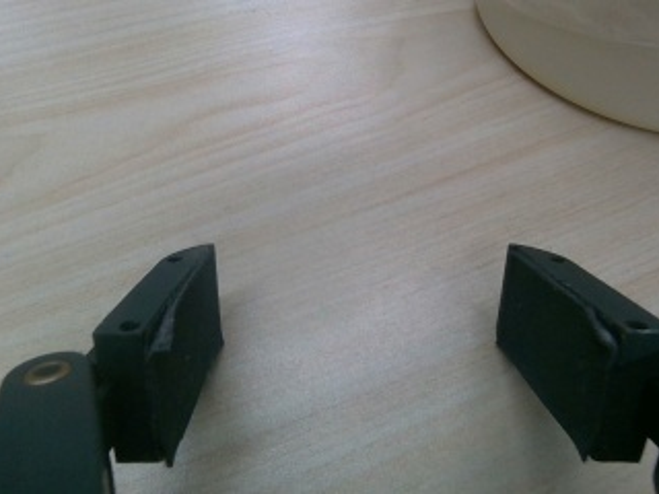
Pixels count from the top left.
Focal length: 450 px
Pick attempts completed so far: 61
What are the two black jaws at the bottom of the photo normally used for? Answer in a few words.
Gripping and holding objects
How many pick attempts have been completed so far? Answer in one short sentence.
So far, 61 pick attempts have been completed.
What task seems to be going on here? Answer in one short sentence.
An open gripper is held over a surface with nothing between its jaws, so the exact task isn't clear.
Which is further off, pixel x=476, y=408 or the tabletop at x=190, y=124?
the tabletop at x=190, y=124
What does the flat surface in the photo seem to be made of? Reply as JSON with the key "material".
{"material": "wood or wood-effect laminate"}
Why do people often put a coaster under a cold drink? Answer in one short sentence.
A coaster keeps moisture from the glass from marking the table.
